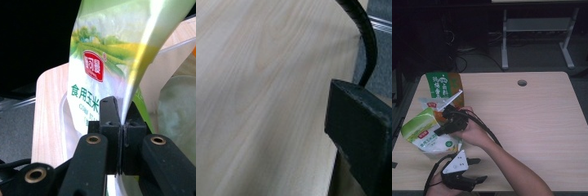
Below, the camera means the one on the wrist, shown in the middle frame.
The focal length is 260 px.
Q1. The point at (206, 172) is how far from the camera?
A1. ~14.7 cm

Q2. Depth estimate for the point at (229, 156), please.
A2. ~15.7 cm

Q3. Distance of the point at (229, 185) from the lens?
A3. ~14.7 cm

Q4. Does the point at (381, 182) lie farther from the camera than the point at (320, 112)? Answer yes or no.
A4. no

Q5. Ranking the point at (333, 43) and the point at (374, 22) by distance from the camera, which comes out farther?
A5. the point at (374, 22)

